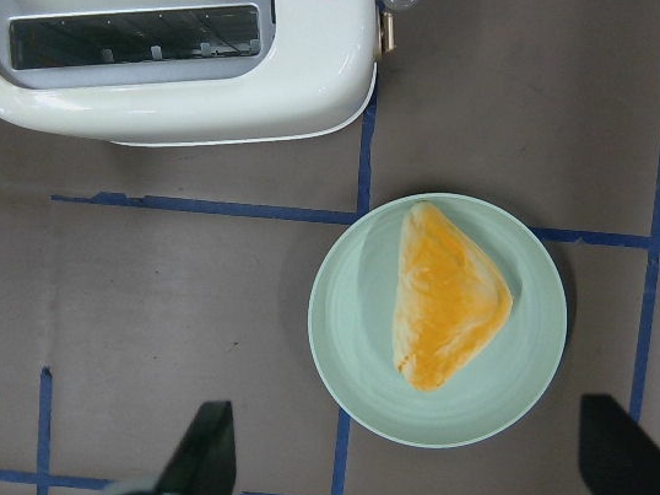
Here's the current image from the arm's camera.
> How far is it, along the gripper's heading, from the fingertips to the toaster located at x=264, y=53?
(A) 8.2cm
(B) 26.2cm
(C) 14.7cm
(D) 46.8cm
(C)
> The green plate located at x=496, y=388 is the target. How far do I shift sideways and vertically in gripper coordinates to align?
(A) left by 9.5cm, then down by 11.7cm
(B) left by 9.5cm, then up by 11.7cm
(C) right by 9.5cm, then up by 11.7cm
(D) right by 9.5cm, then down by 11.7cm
(D)
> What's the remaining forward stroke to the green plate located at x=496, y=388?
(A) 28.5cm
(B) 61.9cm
(A)
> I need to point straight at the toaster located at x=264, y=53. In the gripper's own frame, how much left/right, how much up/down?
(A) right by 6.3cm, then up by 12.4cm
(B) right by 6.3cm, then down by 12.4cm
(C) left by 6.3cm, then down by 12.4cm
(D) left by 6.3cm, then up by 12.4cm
(D)
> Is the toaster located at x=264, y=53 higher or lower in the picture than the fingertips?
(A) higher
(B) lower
(A)
